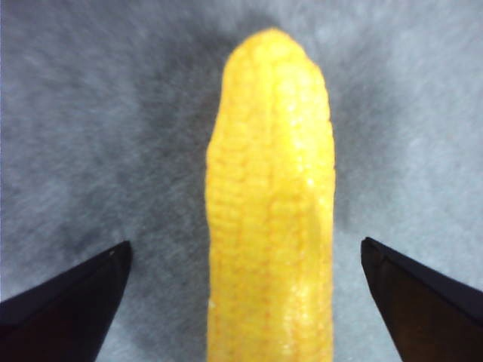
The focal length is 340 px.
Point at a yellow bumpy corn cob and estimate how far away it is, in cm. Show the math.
Location: (270, 175)
Endpoints: (205, 195), (333, 195)
Apparent span = 333 − 205 = 128 px
Real span ≈ 4.2 cm
Depth = focal length × real span / apparent span = 340 × 4.2 / 128 = 11.2 cm
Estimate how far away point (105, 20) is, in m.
0.13
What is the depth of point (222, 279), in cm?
11.0
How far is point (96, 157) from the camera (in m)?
0.14
